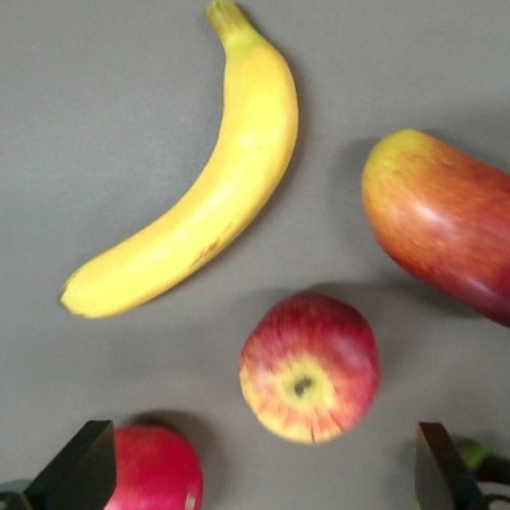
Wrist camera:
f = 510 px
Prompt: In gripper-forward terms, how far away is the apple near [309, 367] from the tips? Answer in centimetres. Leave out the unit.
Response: 7

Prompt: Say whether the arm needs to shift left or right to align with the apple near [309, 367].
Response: right

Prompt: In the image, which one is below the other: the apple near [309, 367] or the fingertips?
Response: the fingertips

